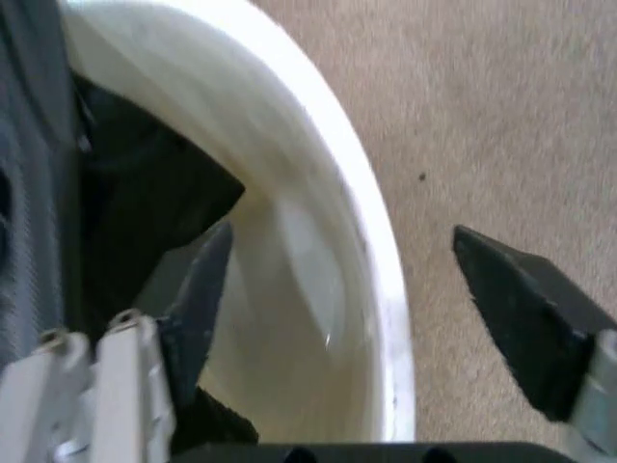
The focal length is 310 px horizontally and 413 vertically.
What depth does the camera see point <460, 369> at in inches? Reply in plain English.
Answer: Estimated at 13.4 in.
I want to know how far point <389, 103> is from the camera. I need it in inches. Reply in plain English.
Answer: Roughly 15.2 in.
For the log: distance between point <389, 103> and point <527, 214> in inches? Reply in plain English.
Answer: approx 7.2 in
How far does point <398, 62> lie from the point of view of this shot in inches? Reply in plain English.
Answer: Its depth is about 15.3 in.
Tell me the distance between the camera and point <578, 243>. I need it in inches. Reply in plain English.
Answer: Point <578, 243> sits about 13.1 in away.
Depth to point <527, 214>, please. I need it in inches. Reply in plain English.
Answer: Depth: 13.6 in.
